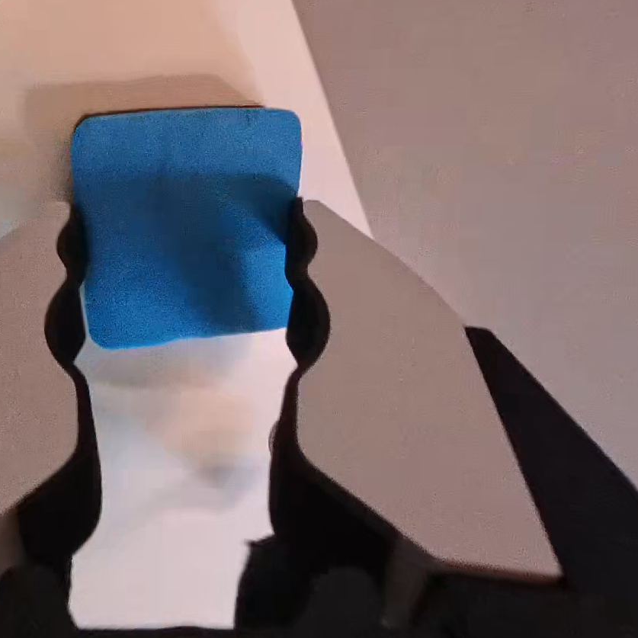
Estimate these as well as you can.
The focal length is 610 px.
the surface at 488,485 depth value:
78 millimetres
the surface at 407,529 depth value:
71 millimetres
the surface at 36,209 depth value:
132 millimetres
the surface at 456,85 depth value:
169 millimetres
